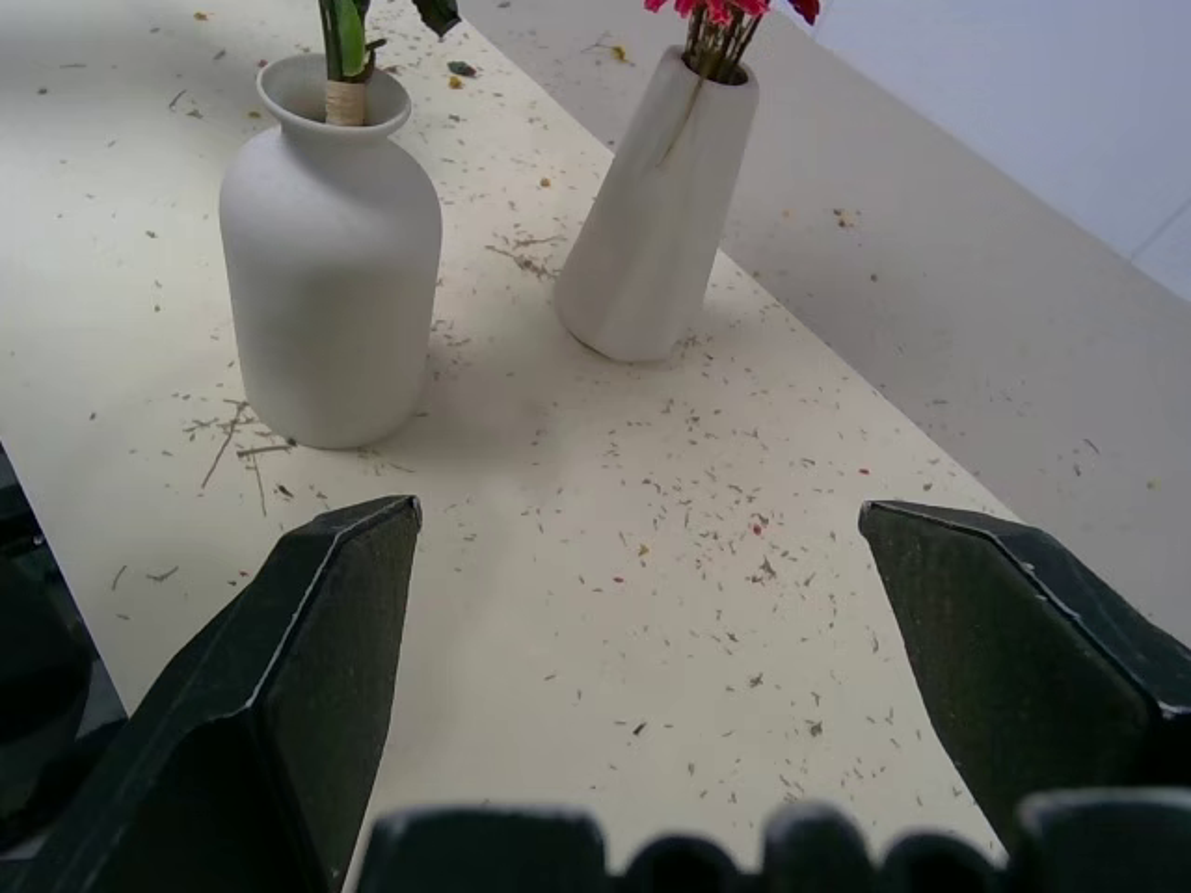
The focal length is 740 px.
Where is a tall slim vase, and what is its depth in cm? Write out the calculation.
Position in the image: (629, 287)
Opposite edges: (602, 352), (725, 85)
Apparent span = √((725 - 602)² + (352 - 85)²) = 294 px
Real span ≈ 13.3 cm
Distance = focal length × real span / apparent span = 740 × 13.3 / 294 = 33.5 cm
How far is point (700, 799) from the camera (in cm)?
25.1
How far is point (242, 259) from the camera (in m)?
0.242
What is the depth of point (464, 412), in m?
0.332
